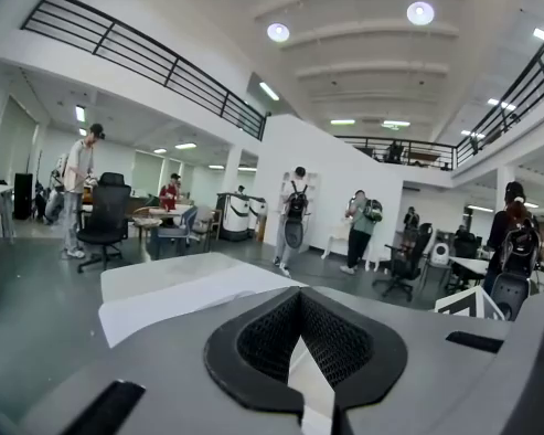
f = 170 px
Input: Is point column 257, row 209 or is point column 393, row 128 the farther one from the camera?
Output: point column 393, row 128
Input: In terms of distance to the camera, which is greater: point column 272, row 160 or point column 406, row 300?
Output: point column 272, row 160
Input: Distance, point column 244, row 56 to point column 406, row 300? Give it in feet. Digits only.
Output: 21
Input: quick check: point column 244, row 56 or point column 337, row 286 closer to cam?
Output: point column 337, row 286
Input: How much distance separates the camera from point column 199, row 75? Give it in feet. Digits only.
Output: 9
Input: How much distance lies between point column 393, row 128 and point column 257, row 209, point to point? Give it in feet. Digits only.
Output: 25
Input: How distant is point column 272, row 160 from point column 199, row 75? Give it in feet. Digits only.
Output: 9
